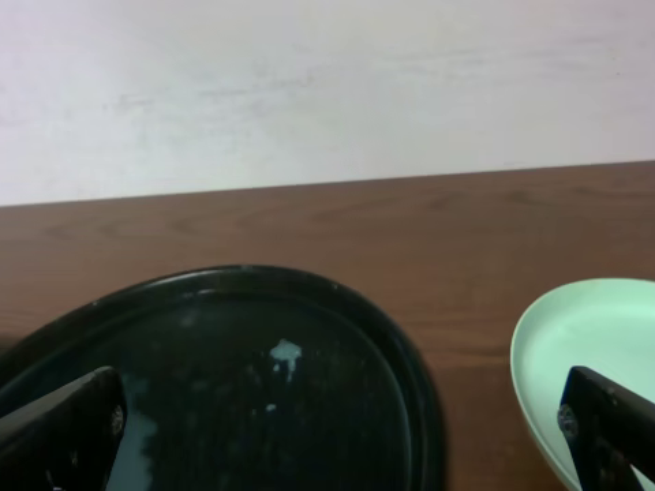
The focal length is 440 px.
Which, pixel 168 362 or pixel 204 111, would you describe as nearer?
pixel 168 362

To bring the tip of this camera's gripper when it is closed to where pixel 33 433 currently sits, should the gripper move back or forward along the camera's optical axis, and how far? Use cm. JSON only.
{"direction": "back", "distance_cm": 2.5}

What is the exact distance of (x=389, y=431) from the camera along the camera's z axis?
0.865ft

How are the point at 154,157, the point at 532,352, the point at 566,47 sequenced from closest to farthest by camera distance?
the point at 532,352 < the point at 566,47 < the point at 154,157

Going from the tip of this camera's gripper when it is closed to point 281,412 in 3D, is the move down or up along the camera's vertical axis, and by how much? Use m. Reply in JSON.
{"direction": "down", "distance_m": 0.075}

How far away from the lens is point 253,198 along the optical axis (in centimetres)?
60.5

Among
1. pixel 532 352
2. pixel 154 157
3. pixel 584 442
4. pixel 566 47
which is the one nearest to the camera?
pixel 584 442

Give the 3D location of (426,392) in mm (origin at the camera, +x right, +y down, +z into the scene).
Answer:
(61, 90, 270)

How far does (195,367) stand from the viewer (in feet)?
1.111

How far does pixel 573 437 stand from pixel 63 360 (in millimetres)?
390

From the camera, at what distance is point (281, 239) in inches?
19.47

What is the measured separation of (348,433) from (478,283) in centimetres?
17.7

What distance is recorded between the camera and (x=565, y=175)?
0.515 meters

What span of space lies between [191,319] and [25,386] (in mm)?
133

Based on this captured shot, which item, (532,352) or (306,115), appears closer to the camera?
(532,352)

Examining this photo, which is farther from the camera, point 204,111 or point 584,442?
point 204,111

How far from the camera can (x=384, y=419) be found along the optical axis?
0.272 m

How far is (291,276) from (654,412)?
0.336 metres

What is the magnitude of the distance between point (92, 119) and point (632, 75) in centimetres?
68.9

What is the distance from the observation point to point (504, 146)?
1.769 feet

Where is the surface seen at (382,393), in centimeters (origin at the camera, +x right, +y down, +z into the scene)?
(3.6, 9.7, 28.9)

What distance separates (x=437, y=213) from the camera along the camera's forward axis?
0.488 meters

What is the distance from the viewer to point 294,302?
38.3 cm

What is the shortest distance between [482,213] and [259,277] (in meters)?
0.246

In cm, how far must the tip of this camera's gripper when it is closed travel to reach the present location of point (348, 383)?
21.4

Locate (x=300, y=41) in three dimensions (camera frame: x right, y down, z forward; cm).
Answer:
(-3.1, -24.3, 52.5)

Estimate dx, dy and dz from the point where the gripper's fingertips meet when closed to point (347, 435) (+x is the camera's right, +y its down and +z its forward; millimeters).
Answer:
(11, 81, 172)
